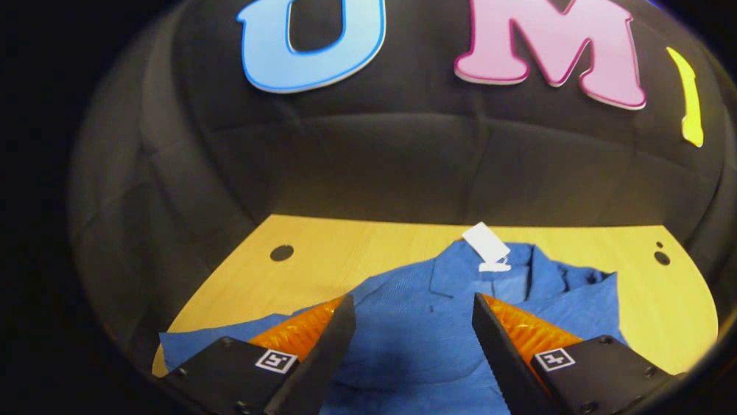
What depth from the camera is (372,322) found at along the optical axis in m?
0.290

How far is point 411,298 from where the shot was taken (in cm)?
31.9

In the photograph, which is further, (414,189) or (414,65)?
(414,189)

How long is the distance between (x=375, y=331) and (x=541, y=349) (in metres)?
0.253

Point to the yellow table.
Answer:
(347, 246)

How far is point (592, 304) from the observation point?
7.70 inches

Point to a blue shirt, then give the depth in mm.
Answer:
[421,352], 232 mm

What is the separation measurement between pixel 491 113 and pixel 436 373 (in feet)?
1.360

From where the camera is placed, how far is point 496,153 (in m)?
0.344

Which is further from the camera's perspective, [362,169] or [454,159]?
[362,169]

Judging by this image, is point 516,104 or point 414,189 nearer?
point 516,104

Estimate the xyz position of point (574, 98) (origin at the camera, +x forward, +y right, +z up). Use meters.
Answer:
(0.224, 0.309, 0.202)

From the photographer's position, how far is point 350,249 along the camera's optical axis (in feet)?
1.523

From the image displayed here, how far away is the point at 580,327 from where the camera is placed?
0.583 ft

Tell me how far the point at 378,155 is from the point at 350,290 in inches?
10.62

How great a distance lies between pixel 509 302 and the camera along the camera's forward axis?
0.273 metres

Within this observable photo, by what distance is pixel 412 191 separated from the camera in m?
0.449

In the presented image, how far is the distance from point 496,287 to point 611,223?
0.383 meters

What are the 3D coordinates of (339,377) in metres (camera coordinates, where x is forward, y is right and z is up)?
(0.218, -0.048, -0.234)
